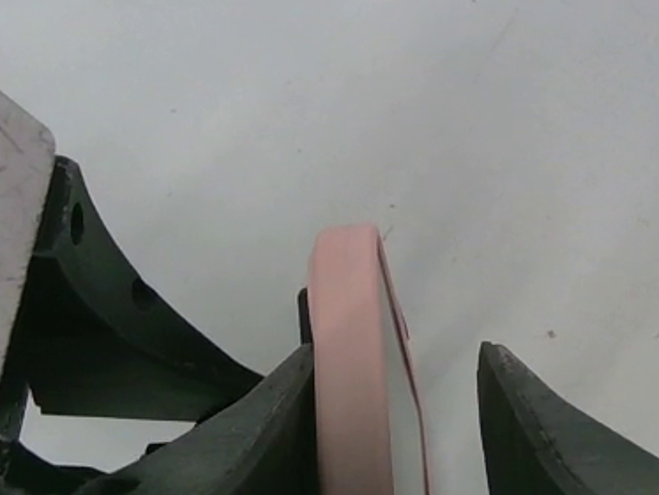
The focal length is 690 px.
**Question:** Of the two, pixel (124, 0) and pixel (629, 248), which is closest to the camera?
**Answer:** pixel (629, 248)

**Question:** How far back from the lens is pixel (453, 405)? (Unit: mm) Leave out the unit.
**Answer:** 347

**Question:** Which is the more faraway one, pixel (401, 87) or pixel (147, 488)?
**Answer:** pixel (401, 87)

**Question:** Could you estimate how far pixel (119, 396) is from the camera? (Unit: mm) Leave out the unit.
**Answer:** 164

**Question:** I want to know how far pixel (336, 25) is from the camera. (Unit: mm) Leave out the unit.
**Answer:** 445

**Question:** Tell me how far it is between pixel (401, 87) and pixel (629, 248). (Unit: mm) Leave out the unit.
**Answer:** 165

